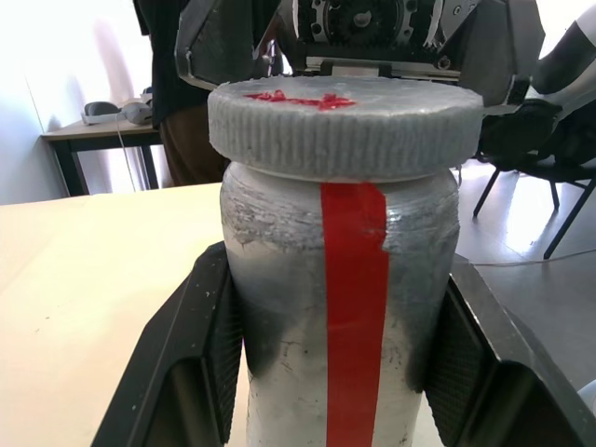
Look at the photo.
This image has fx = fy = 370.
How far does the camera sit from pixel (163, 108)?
Around 93.8 cm
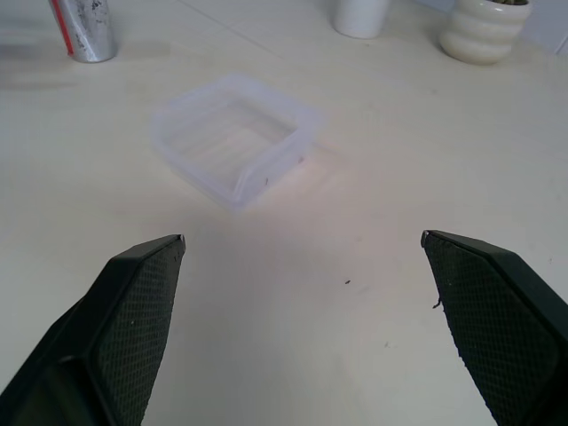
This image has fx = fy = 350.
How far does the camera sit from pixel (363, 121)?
Around 36.6 cm
